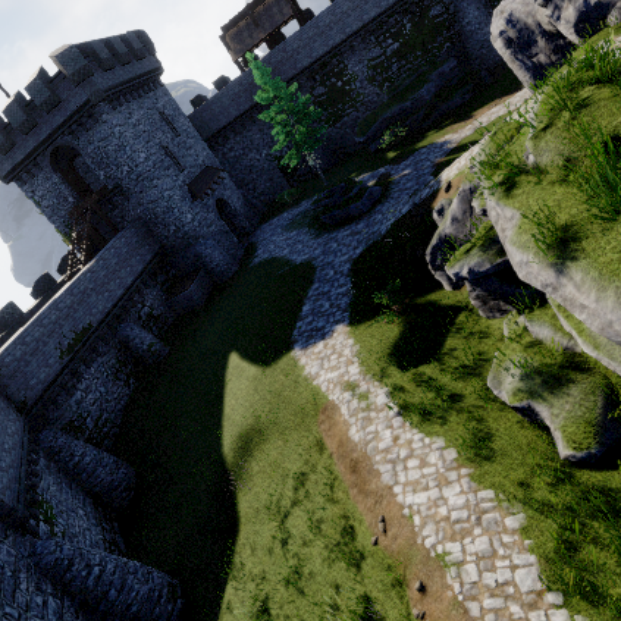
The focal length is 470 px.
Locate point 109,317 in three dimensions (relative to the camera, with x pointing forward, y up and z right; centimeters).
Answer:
(2618, -39, -1174)

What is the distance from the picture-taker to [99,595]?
43.7 feet

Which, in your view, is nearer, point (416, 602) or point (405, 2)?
point (416, 602)

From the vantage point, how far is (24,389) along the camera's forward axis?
20062mm

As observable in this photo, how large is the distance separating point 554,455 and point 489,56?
3404 cm

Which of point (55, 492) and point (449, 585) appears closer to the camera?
point (449, 585)

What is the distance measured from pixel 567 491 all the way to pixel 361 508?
505cm

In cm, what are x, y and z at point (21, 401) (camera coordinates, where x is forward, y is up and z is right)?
(1975, -403, -1292)

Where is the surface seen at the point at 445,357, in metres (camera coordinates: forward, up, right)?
(14.33, -1.36, 3.88)

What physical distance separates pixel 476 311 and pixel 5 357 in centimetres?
1945

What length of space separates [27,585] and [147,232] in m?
24.5

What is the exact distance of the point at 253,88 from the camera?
129 ft

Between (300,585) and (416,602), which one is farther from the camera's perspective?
(300,585)

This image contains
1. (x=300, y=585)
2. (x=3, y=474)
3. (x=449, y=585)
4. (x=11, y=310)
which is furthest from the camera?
(x=11, y=310)

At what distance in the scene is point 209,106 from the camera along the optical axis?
40.5 meters

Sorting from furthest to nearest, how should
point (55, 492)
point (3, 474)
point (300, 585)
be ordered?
point (55, 492) → point (3, 474) → point (300, 585)

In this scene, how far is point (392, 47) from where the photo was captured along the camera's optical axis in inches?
1464

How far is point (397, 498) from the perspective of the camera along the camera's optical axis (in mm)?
11598

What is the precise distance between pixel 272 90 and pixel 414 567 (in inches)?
1193

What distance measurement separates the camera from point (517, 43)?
19458mm

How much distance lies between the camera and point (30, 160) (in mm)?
30076

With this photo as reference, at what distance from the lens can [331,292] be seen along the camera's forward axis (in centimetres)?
2168

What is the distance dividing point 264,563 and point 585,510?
30.3 feet
